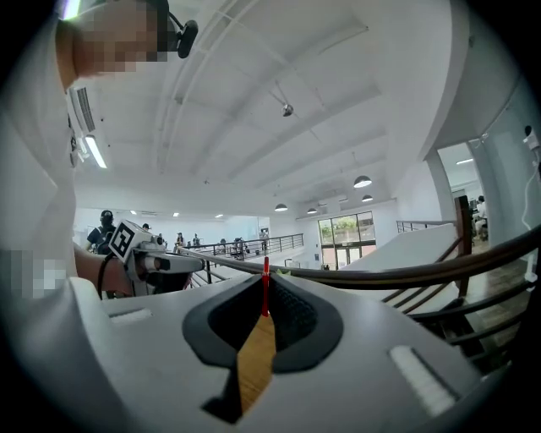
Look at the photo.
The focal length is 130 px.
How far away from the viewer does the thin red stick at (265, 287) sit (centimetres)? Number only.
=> 10.2
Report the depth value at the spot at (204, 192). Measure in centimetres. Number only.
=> 472.6
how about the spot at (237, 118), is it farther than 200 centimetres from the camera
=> Yes.
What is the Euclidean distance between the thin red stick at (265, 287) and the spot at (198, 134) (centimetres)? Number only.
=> 386.9
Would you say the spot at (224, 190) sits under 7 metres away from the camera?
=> Yes.
